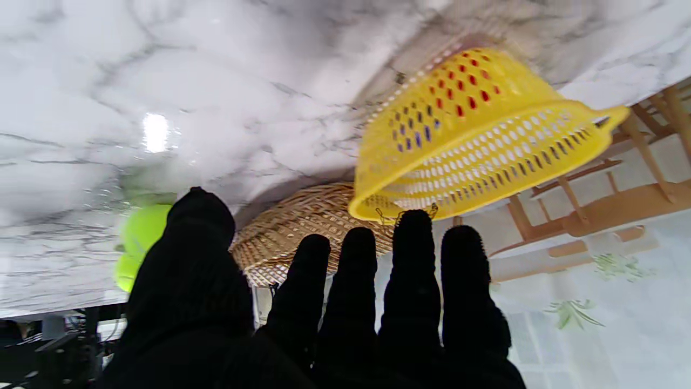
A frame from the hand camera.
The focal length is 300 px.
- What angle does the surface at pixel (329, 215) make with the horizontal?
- 81 degrees
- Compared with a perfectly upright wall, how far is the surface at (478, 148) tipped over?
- 26 degrees
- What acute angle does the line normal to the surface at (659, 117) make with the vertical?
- 84 degrees
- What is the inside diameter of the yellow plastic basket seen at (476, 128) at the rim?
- 17 centimeters
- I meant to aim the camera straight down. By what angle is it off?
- 69 degrees
